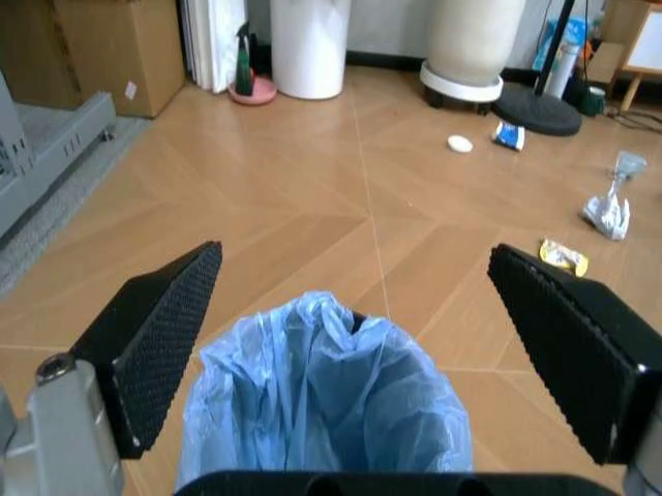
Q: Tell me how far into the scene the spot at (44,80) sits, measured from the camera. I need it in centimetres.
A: 120 cm
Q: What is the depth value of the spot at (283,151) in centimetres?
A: 119 cm
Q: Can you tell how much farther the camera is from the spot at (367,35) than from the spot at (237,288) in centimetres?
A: 113 cm
